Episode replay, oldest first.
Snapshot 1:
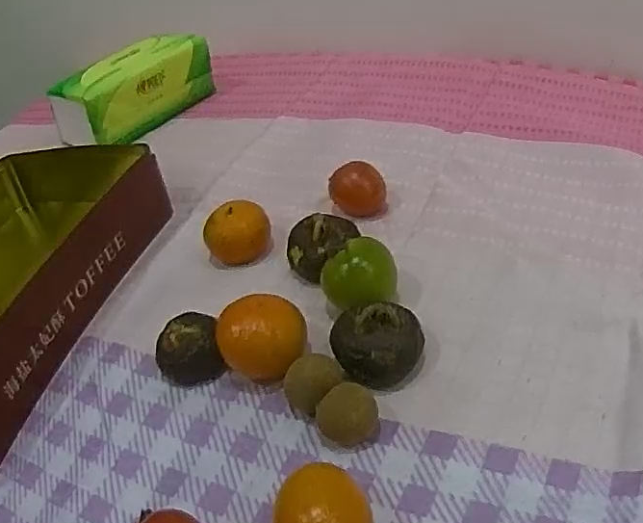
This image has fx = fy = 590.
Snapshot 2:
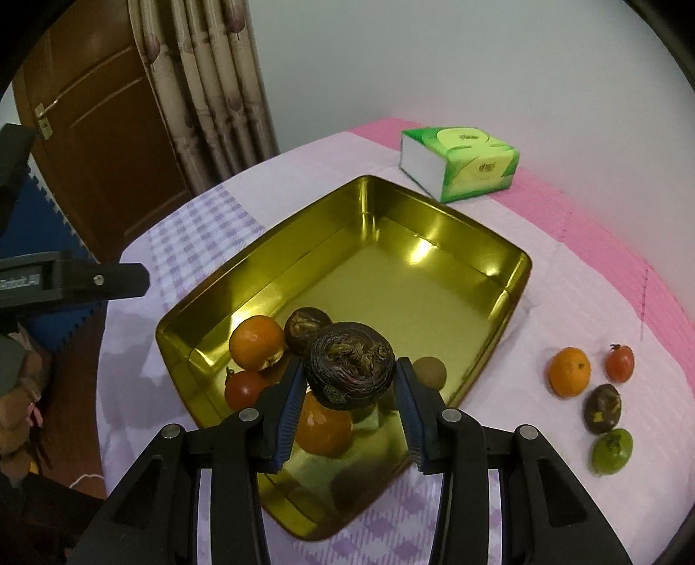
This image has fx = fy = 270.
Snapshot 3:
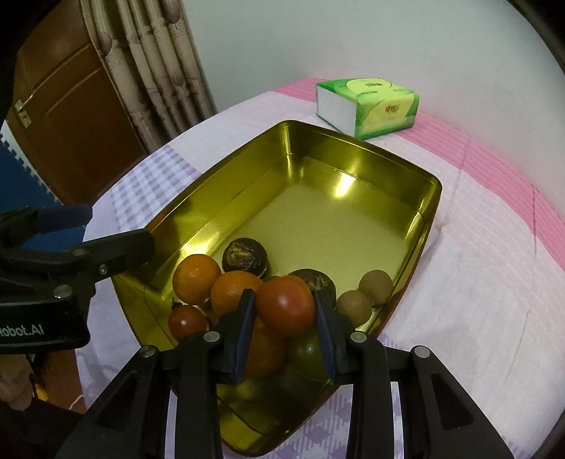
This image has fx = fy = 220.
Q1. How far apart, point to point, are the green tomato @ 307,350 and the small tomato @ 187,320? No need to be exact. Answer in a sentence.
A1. It comes to 8 cm.

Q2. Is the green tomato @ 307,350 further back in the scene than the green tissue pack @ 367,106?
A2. No

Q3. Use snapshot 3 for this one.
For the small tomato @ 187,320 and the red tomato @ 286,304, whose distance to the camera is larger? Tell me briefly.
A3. Probably the small tomato.

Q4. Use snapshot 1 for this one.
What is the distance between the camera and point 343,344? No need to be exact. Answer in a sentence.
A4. It's 25 cm away.

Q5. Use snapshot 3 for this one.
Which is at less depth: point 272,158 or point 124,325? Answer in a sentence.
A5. Point 124,325 is in front.

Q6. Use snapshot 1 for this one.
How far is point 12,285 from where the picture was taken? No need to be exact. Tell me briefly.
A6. About 38 cm.

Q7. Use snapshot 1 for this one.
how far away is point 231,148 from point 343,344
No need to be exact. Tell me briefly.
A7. About 26 cm apart.

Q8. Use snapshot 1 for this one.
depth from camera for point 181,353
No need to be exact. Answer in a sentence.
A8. The depth is 27 cm.

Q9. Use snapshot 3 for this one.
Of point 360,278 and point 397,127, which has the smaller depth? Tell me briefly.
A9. Point 360,278, it seems.

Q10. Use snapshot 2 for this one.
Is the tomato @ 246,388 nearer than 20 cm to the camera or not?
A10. Yes

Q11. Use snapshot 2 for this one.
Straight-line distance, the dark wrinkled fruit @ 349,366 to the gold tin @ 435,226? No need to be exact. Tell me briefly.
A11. Looks like 17 cm.

